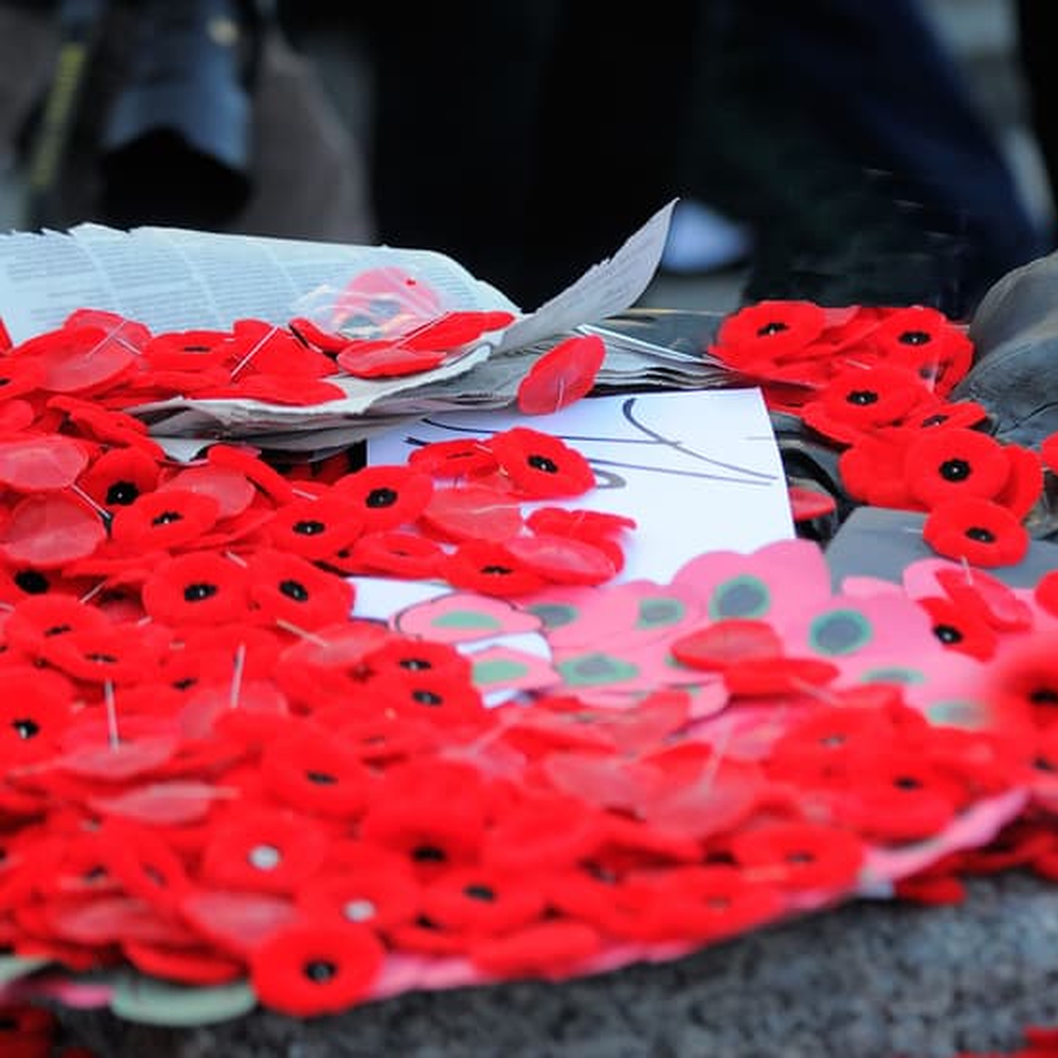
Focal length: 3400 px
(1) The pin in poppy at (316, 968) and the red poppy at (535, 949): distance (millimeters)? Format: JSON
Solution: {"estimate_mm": 72}
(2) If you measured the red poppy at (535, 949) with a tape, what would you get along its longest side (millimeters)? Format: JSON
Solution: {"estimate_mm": 43}
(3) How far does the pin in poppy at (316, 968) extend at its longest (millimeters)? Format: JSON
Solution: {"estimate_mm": 43}
